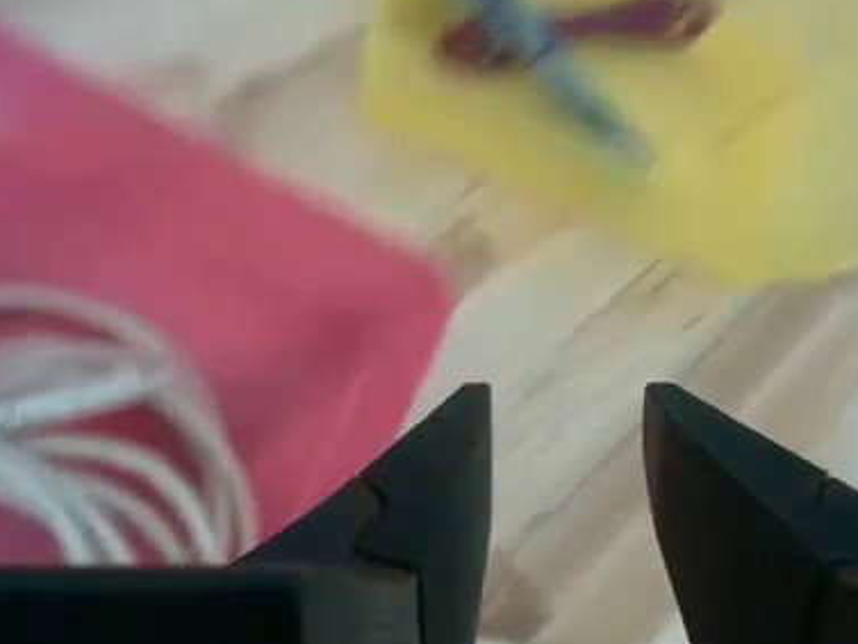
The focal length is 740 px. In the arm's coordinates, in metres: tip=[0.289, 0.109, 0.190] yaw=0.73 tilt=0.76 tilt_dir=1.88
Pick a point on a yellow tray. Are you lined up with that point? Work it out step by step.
Yellow tray: at (752, 105)
Spot straight below the gripper: (344, 502)
Gap right in the picture ≈ 0.224 m
Gap up in the picture ≈ 0.233 m
Picture right, in the arm's axes = (cos(yaw), sin(yaw)) = (cos(0.73), sin(0.73)) = (0.745, 0.667)
Picture up, in the arm's axes = (-sin(yaw), cos(yaw)) = (-0.667, 0.745)
Move = gap right × picture right + gap up × picture up = 0.224 × (0.745, 0.667) + 0.233 × (-0.667, 0.745) = (0.011, 0.323) m
Goal = tip + move = (0.289, 0.109) + (0.011, 0.323) = (0.300, 0.432) m
Distance to move = √(0.011² + 0.323²) = 0.323 m
Lined up (within 0.02 m)? 0.323 ≥ 0.02, so no
